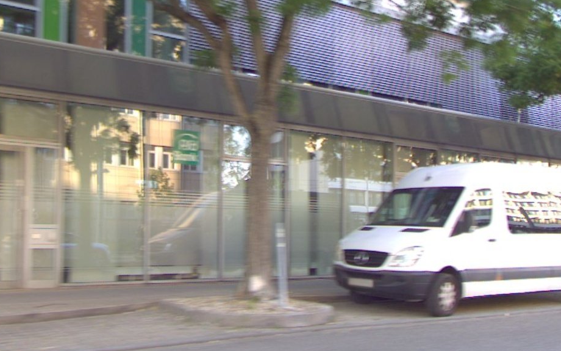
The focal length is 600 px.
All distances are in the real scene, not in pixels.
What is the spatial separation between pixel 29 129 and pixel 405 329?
7689mm

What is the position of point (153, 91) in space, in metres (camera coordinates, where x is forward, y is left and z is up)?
(11.86, 2.55, 1.61)

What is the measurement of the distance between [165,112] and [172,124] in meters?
0.67

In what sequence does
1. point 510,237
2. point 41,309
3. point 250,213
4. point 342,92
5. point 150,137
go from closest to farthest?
1. point 41,309
2. point 250,213
3. point 510,237
4. point 342,92
5. point 150,137

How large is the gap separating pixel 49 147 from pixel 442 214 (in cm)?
736

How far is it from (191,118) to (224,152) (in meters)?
1.13

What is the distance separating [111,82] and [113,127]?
1.31m

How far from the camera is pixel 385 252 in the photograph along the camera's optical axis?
9.90 m

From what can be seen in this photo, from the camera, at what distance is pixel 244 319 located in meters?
7.92

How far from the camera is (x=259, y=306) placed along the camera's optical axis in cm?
822

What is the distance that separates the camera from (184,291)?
10.0 m

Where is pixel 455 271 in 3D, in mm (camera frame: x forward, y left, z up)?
(10354, -2848, -1548)

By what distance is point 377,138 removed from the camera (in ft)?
55.9

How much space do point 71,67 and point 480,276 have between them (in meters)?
7.94

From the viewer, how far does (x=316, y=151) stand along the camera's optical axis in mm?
15773

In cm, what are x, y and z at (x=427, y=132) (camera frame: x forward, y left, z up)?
(1732, -397, 110)

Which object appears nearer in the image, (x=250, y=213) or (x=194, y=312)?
(x=194, y=312)

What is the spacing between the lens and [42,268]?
11099 millimetres

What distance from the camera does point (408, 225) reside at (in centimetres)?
1029

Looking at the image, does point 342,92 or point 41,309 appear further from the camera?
point 342,92

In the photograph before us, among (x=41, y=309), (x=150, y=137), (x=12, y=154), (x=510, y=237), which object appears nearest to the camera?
(x=41, y=309)

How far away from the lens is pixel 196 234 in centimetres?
1641

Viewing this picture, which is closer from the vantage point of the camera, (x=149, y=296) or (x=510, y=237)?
(x=149, y=296)
